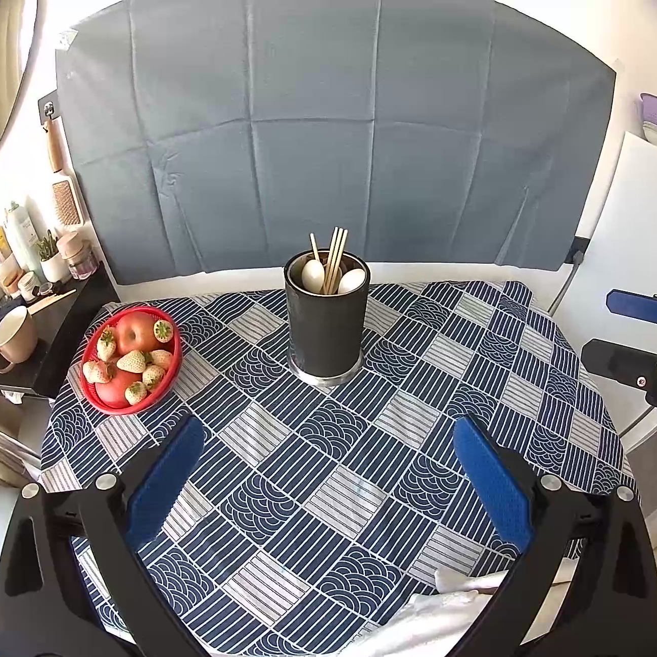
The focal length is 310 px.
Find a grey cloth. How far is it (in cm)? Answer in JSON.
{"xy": [444, 131], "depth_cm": 44.7}
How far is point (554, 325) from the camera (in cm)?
55.1
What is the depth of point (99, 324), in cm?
50.3
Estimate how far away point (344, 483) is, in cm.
34.7
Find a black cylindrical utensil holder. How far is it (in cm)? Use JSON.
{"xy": [326, 325], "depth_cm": 37.2}
